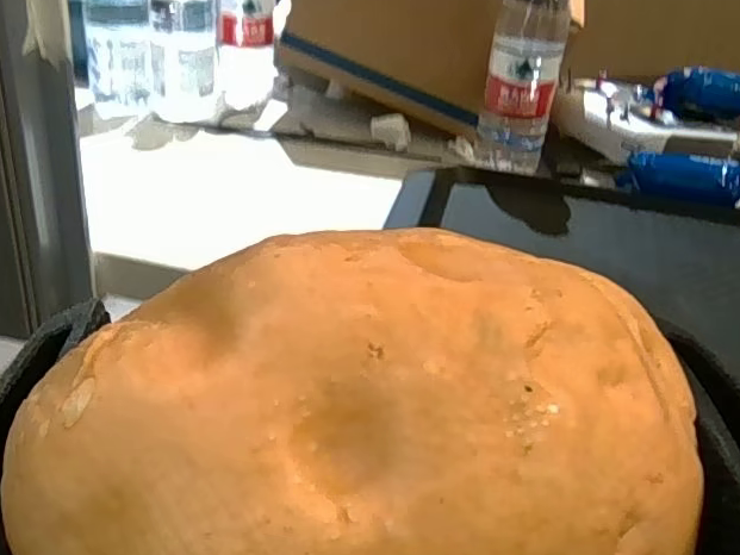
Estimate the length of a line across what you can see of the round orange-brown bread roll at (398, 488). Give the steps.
Actual span ≈ 7.2 cm
Endpoints: (6, 534), (699, 453)
Span in pixels = √((699 - 6)² + (534 - 453)²) = 698 px
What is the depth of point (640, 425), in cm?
7.7
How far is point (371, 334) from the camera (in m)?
0.073
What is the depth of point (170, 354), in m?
0.076
